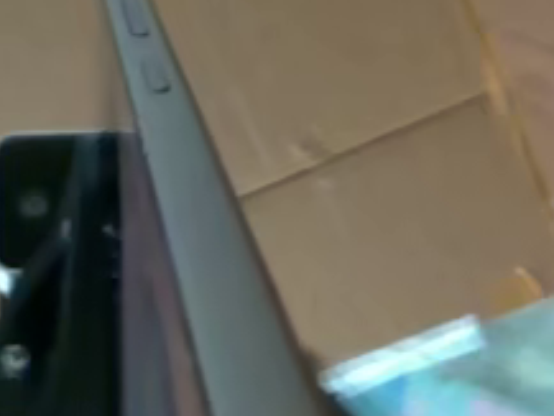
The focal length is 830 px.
Q: How far into the scene is the spot at pixel (458, 304), counting from the camera? Measure in centimeters. Roughly is fine. Write numbers in words.
A: Eighty-nine centimetres.
Q: How far into the scene is the spot at pixel (499, 47), counting from the camera? Measure in centimeters. Roughly is fine. Write numbers in words.
A: Seventy-six centimetres.
Q: How far into the scene is the spot at pixel (494, 407), counting from the camera? Measure in centimeters. Roughly is fine. Write numbers in words.
A: Ninety-five centimetres.
Q: How far into the scene is the spot at pixel (39, 93), counting from the camera? Measure in centimeters. Roughly is fine. Write numbers in words.
A: Seventy-five centimetres.
Q: How far into the scene is the spot at pixel (399, 172), counting from the camera? Measure in centimeters. Roughly is fine. Write numbers in words.
A: Eighty-three centimetres.
Q: How far into the scene is the spot at pixel (422, 213), counting from the camera? Measure in centimeters. Roughly is fine. Write numbers in words.
A: Eighty-five centimetres.
Q: How far would I have to move to get from the spot at pixel (458, 304) to the spot at pixel (399, 172) in a straight line? Measure in centimeters. Roughly is fine. Write numbers in words.
A: Fifteen centimetres.
